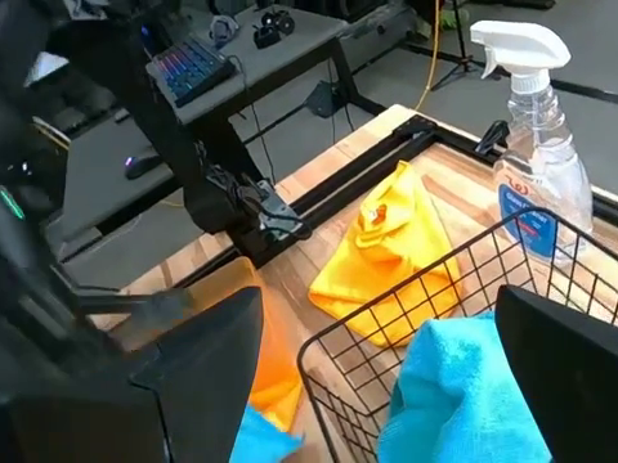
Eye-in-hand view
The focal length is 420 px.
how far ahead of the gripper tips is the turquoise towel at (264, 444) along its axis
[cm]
23.0 cm.
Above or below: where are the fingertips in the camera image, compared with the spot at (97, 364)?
Above.
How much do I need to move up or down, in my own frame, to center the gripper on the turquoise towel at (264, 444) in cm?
Down by 30.2 cm.
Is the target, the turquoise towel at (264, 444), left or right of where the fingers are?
Left.
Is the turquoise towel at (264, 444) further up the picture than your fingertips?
No.
